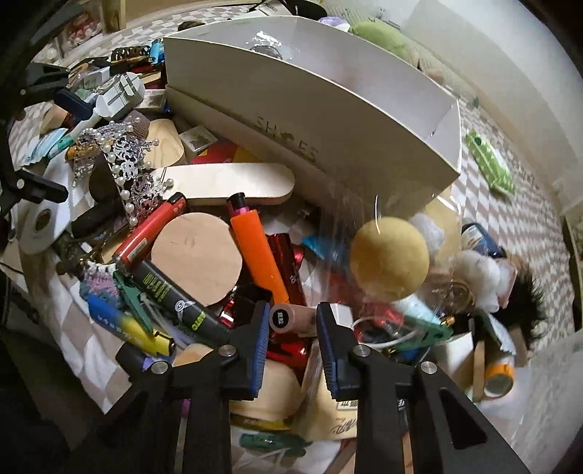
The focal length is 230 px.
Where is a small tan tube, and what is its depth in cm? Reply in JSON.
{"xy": [294, 319], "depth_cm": 11.8}
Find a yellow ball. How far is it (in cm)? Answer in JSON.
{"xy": [387, 255], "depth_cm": 12.4}
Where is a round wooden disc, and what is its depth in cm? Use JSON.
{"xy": [196, 255], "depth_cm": 13.2}
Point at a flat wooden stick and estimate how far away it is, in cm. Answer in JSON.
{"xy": [225, 184], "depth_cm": 15.7}
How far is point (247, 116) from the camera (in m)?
0.16
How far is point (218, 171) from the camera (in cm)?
15.9
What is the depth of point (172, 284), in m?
0.12
